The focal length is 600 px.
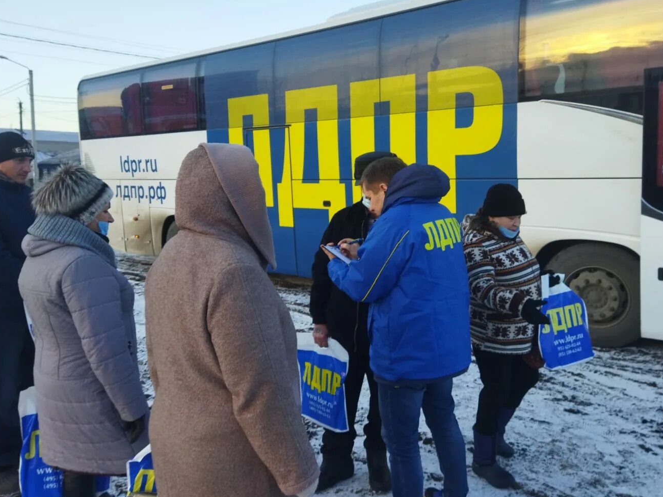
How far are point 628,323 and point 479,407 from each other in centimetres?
316

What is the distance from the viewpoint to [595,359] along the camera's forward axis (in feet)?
18.2

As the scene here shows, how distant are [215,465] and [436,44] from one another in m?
5.94

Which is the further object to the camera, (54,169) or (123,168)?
(123,168)

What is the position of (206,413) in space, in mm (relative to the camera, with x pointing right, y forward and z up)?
(-320, 1564, -424)

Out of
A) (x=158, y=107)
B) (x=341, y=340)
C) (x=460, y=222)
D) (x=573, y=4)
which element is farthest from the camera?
(x=158, y=107)

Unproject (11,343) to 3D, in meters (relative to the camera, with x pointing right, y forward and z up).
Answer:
(-1.76, 3.36, -0.52)

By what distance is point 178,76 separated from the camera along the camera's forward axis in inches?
377

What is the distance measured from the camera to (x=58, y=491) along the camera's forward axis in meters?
2.62

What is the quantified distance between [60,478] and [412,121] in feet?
17.2

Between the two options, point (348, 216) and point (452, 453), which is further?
point (348, 216)

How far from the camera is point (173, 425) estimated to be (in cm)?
163

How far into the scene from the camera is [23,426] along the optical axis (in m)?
2.65

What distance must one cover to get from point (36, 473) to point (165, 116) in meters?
7.95

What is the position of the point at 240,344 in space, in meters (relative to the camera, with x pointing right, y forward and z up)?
(-0.22, 1.48, -0.24)

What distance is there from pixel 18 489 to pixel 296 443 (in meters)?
2.66

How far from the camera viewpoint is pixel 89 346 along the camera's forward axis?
2.29 meters

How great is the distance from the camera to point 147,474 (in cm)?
194

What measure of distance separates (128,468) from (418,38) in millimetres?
5857

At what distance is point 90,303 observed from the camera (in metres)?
2.30

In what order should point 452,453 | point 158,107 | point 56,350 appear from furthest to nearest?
point 158,107, point 452,453, point 56,350

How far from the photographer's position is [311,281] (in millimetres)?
9998

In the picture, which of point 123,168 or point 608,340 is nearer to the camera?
point 608,340
